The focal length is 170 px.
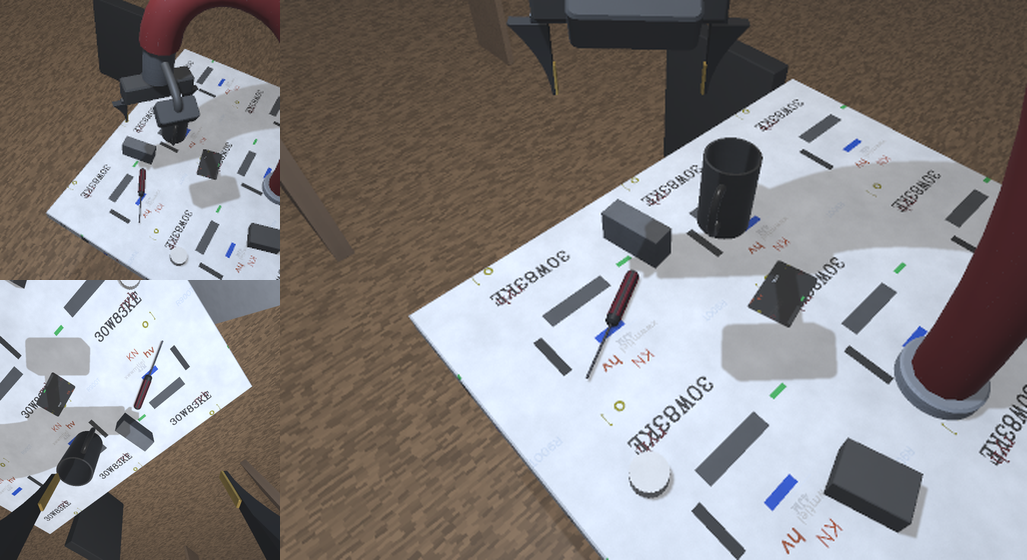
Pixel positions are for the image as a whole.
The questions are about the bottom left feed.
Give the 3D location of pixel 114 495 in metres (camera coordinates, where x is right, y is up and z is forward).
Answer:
(-0.261, -0.764, 1.729)

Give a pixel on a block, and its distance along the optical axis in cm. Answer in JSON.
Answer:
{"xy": [134, 432], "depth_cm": 36.4}

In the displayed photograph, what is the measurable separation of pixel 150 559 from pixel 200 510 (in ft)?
3.291

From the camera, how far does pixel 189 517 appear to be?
1.893 meters

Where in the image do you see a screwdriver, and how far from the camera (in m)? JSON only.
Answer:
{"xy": [145, 386], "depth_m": 0.357}

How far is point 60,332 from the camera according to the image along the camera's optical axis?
0.327 metres

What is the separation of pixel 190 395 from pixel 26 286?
37.0 cm

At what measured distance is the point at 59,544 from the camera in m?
1.999

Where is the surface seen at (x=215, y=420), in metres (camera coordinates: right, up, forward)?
(0.636, -0.006, 1.440)

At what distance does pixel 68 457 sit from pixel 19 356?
22.7 cm

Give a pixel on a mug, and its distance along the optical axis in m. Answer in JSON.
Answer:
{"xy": [77, 467], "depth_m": 0.382}

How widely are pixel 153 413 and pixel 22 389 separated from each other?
29.1cm

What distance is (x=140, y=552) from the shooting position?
211.3 centimetres

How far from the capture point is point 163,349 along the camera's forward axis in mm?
345

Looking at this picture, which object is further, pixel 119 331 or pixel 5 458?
pixel 5 458

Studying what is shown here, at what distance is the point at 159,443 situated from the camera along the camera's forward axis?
16.94 inches

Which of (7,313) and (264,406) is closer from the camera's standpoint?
(7,313)

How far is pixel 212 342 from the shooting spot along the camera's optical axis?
34.3 cm

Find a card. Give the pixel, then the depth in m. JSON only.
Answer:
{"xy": [55, 394], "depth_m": 0.373}

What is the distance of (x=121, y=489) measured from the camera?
5.581 feet

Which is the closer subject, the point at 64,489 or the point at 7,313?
the point at 7,313
